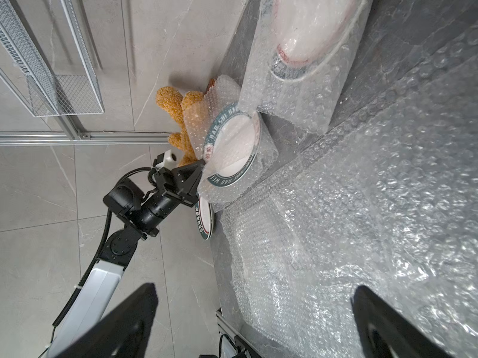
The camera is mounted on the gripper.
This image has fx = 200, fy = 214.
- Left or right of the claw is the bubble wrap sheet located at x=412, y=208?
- I'd say right.
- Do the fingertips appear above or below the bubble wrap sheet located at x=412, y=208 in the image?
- The fingertips appear below the bubble wrap sheet located at x=412, y=208 in the image.
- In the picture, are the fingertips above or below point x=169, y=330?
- In the picture, the fingertips are above point x=169, y=330.
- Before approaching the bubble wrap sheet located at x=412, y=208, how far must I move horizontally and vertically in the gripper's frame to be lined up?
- It's 145 mm to the right and 21 mm down.
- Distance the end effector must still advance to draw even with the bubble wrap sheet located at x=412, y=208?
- Approx. 99 mm.
